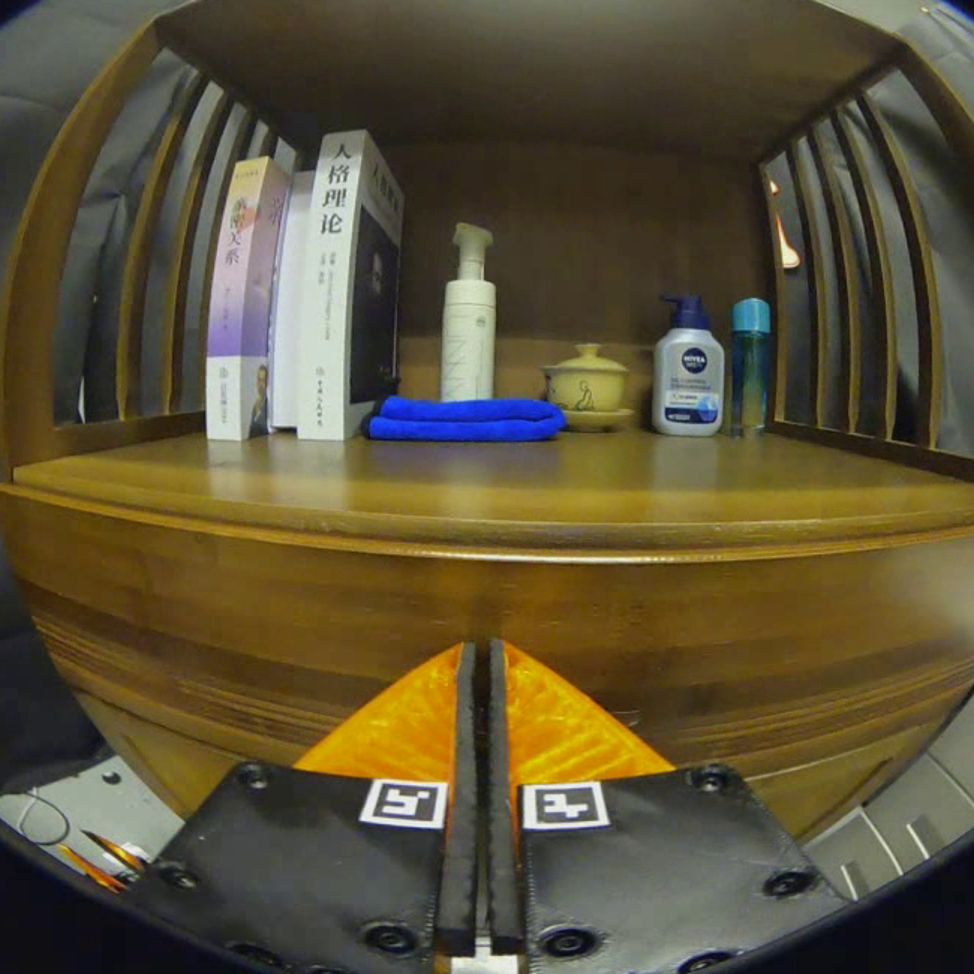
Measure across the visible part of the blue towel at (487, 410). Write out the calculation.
Actual size ~ 12.5 cm
Edges: (379, 408), (561, 412)
Apparent size = sqrt((561 - 379)**2 + (412 - 408)**2) = 182 px
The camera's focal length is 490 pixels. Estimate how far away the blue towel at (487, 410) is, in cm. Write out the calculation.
Distance from the camera = focal length * actual size / apparent size = 490 * 12.5 / 182 = 33.7 cm
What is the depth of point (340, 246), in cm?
29.6
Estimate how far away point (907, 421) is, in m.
0.252
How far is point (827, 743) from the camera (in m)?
0.143
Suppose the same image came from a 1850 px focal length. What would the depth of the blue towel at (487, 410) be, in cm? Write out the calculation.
Distance from the camera = focal length * actual size / apparent size = 1850 * 12.5 / 182 = 127.1 cm
